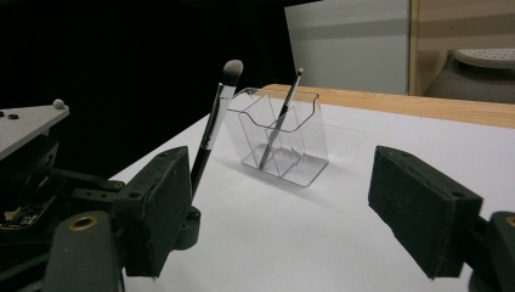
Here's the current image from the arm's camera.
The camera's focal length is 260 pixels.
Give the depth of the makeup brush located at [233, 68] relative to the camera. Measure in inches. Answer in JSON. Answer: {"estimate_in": 5.3}
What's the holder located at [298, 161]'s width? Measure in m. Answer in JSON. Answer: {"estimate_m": 0.129}
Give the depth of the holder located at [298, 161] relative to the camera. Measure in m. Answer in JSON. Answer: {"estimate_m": 0.308}
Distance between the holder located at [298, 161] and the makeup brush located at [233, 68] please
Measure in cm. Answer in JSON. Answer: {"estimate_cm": 19.1}
